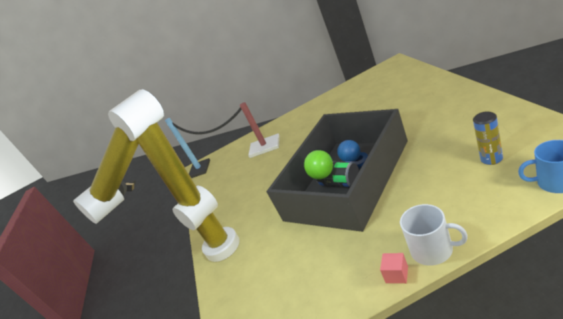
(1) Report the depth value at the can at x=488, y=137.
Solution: 98.6 cm.
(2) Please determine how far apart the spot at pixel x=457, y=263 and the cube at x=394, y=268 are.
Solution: 13.3 cm.
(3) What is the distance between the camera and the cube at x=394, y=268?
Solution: 84.9 cm.
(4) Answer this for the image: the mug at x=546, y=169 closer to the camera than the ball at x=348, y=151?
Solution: Yes.
